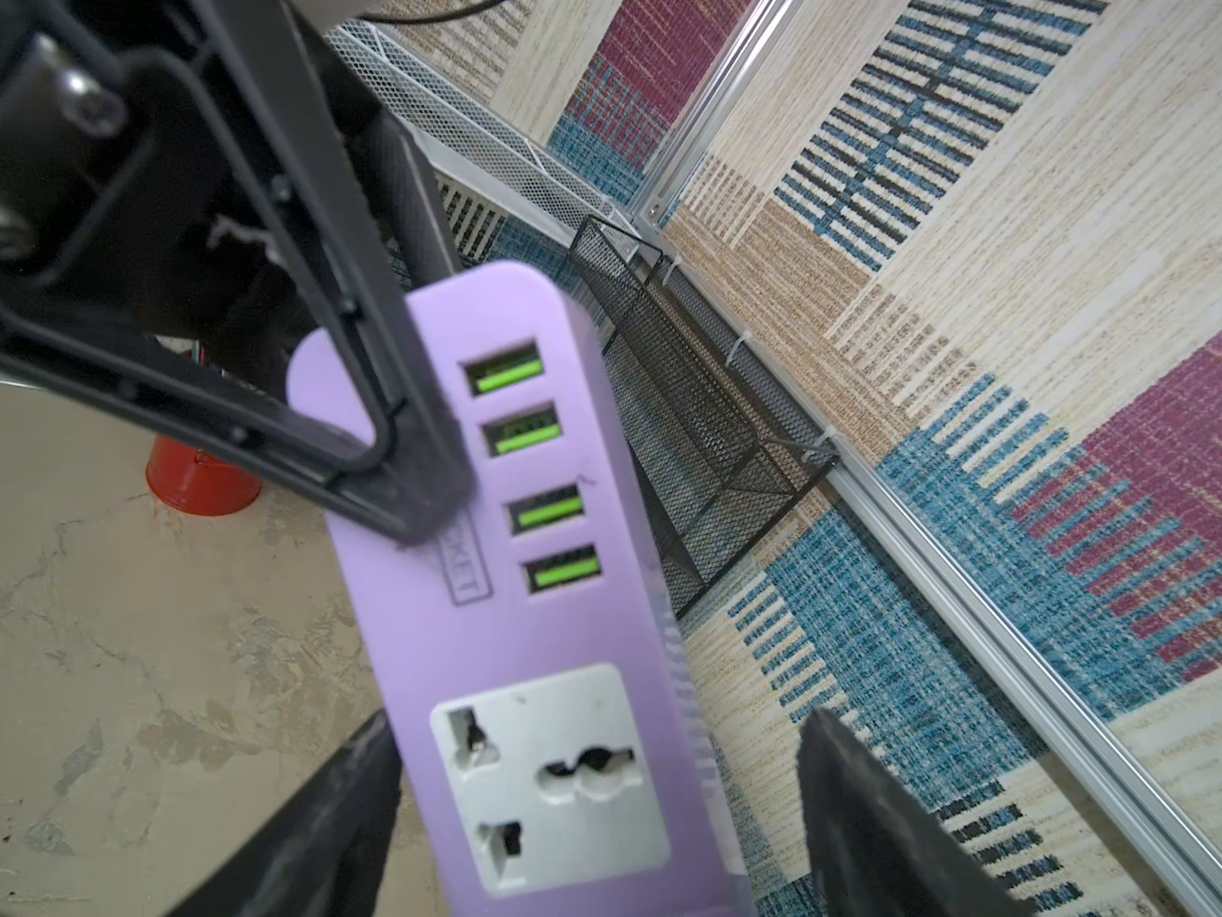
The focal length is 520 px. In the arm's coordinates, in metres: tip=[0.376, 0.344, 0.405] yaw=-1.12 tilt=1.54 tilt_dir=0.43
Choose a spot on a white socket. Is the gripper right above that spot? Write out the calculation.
White socket: pixel (551, 824)
Going straight down, the gripper lands at: (606, 748)
Gap right in the picture ≈ -0.008 m
Gap up in the picture ≈ -0.012 m
Picture right, in the arm's axes = (cos(yaw), sin(yaw)) = (cos(-1.12), sin(-1.12)) = (0.436, -0.900)
Picture up, in the arm's axes = (-sin(yaw), cos(yaw)) = (0.900, 0.436)
Move = gap right * picture right + gap up * picture up = -0.008 * (0.436, -0.900) + (-0.012) * (0.900, 0.436) = (-0.014, 0.002) m
Target = tip + move = (0.376, 0.344) + (-0.014, 0.002) = (0.362, 0.346) m
Distance to move = sqrt((-0.014)^2 + 0.002^2) = 0.014 m
Lined up (within 0.02 m)? 0.014 < 0.02, so yes
